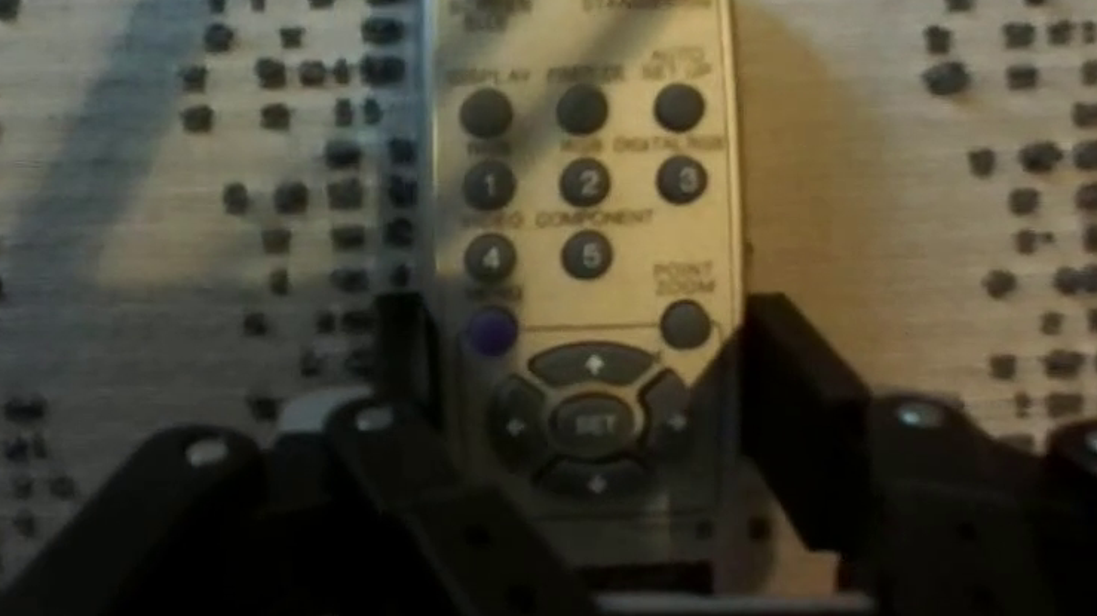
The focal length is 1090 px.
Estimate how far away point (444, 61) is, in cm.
15.5
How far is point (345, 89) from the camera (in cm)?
17.4
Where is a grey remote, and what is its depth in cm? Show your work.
Pixel: (582, 208)
Endpoints: (422, 199), (739, 199)
Apparent size = 739 - 422 = 317 px
Physical size ~ 4.5 cm
Depth = focal length * physical size / apparent size = 1090 * 4.5 / 317 = 15.5 cm
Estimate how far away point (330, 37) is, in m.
0.175
